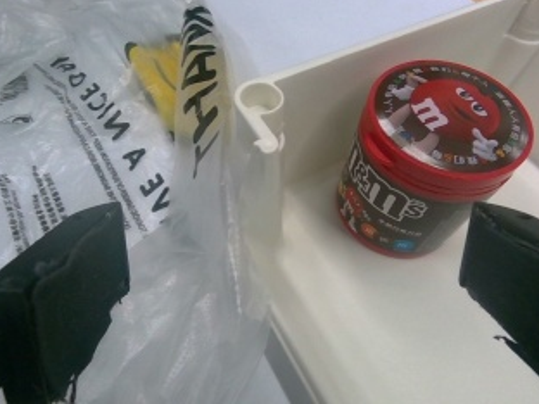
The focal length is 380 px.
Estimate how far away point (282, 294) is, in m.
0.18
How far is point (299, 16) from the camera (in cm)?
30.7
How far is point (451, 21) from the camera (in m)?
0.18
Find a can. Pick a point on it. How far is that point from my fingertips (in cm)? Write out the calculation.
Where the fingertips would meet: at (291, 218), depth ≈ 11.2 cm
Can: at (441, 147), depth ≈ 13.7 cm
Ahead = object depth - fingertip depth = 13.7 - 11.2 = 2.5 cm
Right of the fingertips ≈ 5.7 cm
Down from the fingertips ≈ -2.4 cm
Distance = sqrt(ahead^2 + right^2 + down^2) = sqrt(2.5^2 + 5.7^2 + (-2.4)^2) = 6.7 cm
